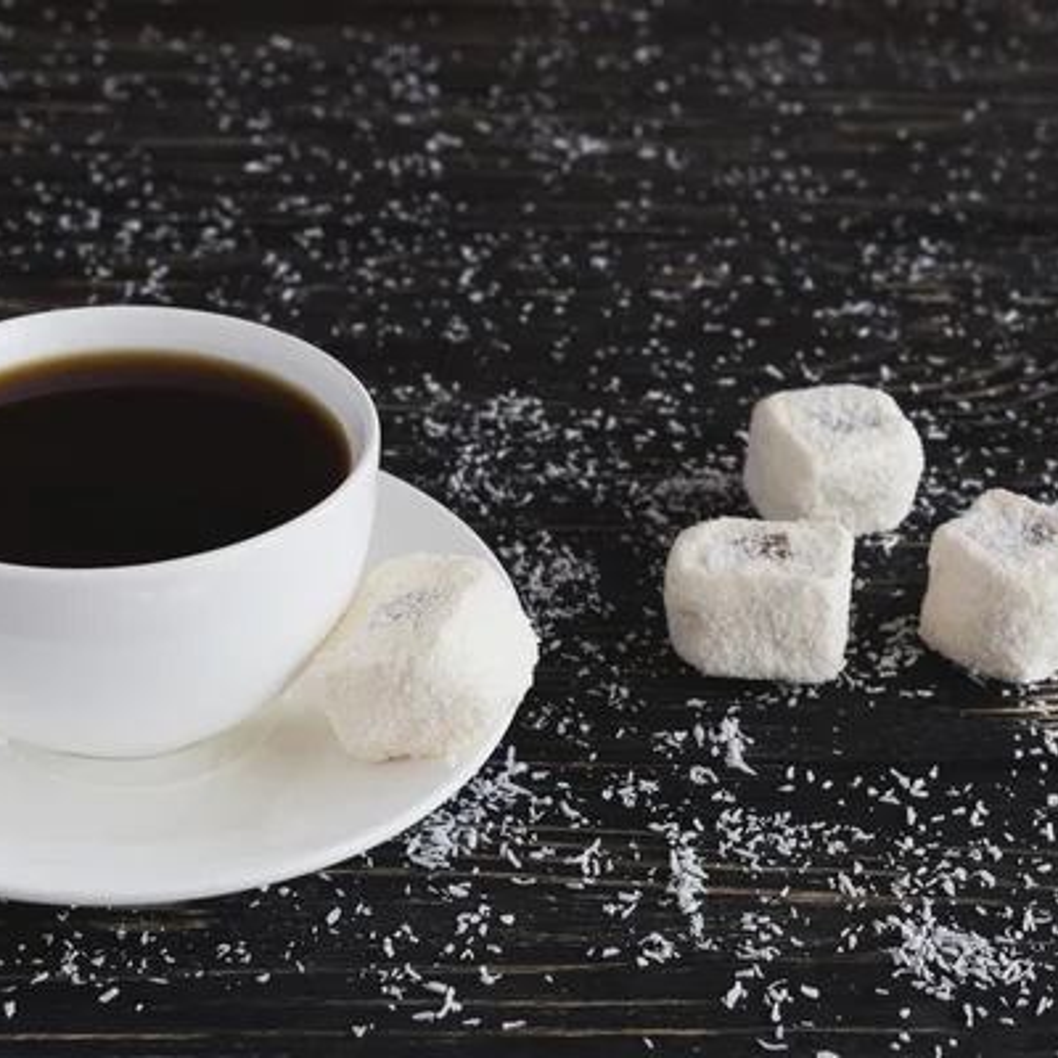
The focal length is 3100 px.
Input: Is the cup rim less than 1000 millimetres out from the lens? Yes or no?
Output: yes
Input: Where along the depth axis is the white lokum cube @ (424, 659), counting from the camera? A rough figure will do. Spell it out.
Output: five hundred sixty-seven millimetres
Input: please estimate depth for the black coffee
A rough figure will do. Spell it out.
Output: five hundred eighty-nine millimetres
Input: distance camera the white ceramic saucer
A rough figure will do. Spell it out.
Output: five hundred fifty-six millimetres
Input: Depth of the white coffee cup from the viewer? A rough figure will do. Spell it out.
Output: five hundred forty-one millimetres
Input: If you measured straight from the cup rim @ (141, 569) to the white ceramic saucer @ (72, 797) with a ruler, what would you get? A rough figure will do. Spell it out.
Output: forty-seven millimetres
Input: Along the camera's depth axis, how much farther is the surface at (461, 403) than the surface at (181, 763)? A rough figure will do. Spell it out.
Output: one hundred seventy-three millimetres
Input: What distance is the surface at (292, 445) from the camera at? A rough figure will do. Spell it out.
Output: five hundred ninety-four millimetres
